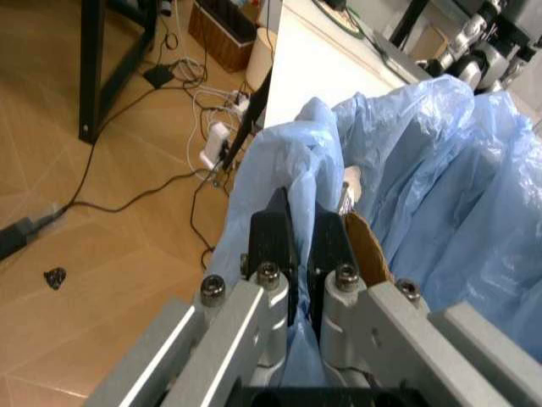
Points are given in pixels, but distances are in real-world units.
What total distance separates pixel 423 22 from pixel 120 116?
90.43 inches

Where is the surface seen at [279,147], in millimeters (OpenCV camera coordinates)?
(4, -21, 131)

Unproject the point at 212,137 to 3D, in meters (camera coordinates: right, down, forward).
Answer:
(-0.278, -0.239, 1.288)

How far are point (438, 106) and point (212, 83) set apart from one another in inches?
66.70

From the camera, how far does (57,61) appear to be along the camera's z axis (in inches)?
47.55

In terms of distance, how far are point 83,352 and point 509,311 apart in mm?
929

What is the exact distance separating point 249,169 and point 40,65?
147.0cm

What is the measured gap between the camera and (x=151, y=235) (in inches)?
40.25

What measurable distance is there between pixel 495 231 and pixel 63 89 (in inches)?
58.04

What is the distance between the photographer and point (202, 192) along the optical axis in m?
1.252

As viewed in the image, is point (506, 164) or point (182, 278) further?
point (182, 278)

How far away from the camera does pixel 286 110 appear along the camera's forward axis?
33.8 centimetres

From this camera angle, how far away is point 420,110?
0.179 m

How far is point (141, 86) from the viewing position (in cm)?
139.2

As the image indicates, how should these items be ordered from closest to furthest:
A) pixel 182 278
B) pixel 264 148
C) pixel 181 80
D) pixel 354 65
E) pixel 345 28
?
1. pixel 264 148
2. pixel 354 65
3. pixel 345 28
4. pixel 182 278
5. pixel 181 80

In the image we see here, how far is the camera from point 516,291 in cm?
17.7

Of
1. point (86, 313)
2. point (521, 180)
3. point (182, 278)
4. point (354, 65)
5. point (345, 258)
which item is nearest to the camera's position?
point (345, 258)

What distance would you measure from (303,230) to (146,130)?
52.25 inches

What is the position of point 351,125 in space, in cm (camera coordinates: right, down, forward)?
(5.5, -4.2, 18.9)

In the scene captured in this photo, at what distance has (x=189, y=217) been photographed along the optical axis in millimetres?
1146

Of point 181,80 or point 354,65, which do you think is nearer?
point 354,65

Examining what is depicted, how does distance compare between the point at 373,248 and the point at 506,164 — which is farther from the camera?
the point at 506,164

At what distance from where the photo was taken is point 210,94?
5.409 feet
